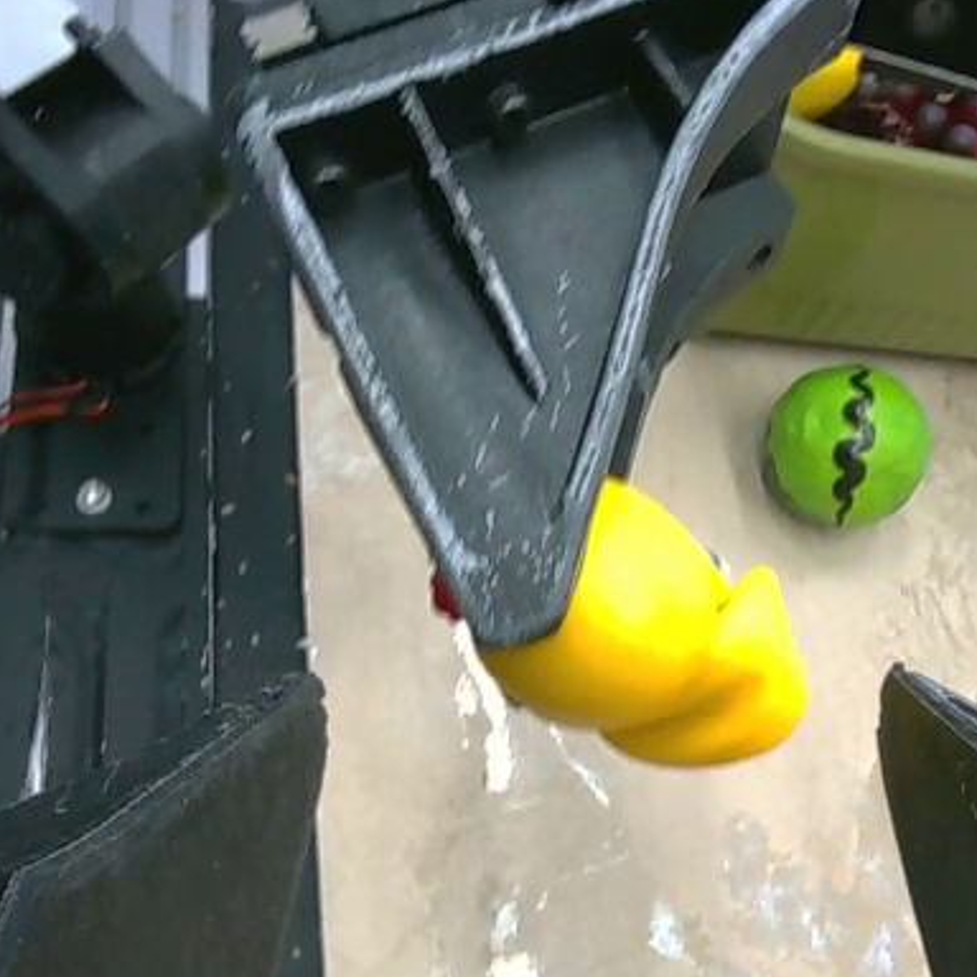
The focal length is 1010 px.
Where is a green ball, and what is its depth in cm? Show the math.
Location: (851, 433)
Opposite edges: (820, 526), (872, 369)
Size in the image = sqrt((872 - 820)^2 + (526 - 369)^2) = 165 px
Real size ≈ 8.0 cm
Depth = focal length * real size / size in the image = 1010 * 8.0 / 165 = 49.0 cm
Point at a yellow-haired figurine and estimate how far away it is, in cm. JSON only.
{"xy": [670, 657], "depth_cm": 14.9}
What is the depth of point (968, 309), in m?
0.54
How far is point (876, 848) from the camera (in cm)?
46.9
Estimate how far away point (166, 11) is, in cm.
55.4
